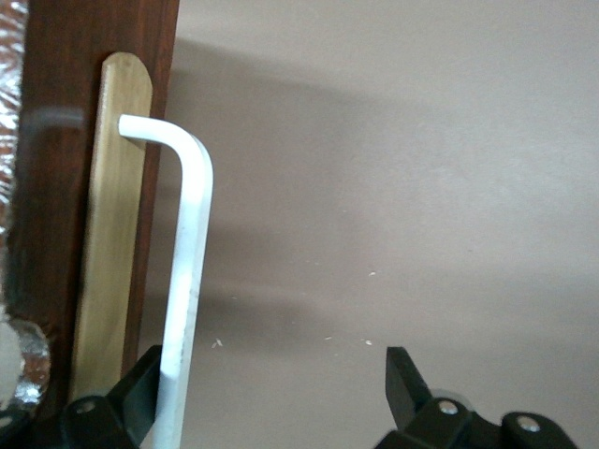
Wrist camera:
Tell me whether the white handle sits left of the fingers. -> yes
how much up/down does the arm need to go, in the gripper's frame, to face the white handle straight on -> up: 0.087 m
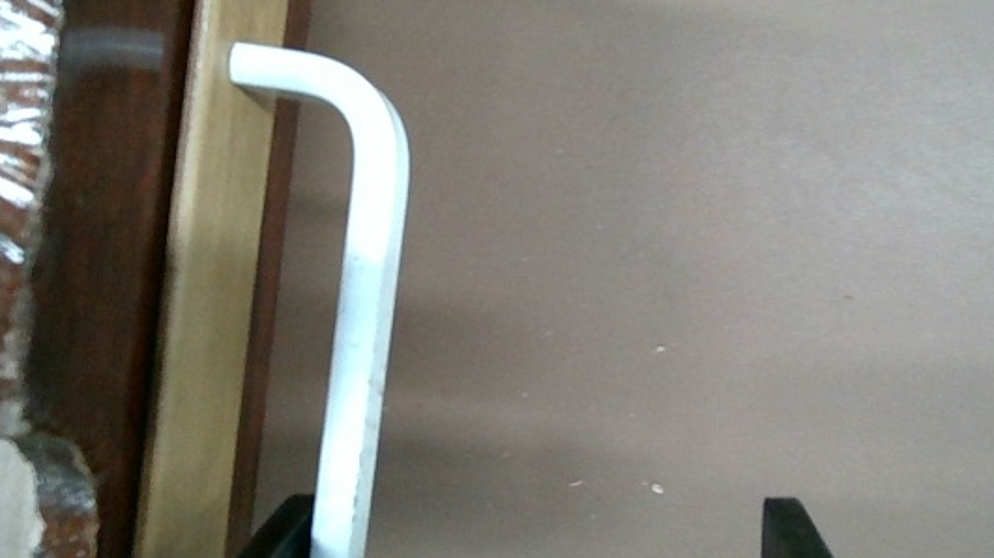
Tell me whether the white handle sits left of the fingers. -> yes
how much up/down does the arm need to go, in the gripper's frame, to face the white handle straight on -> up: 0.099 m
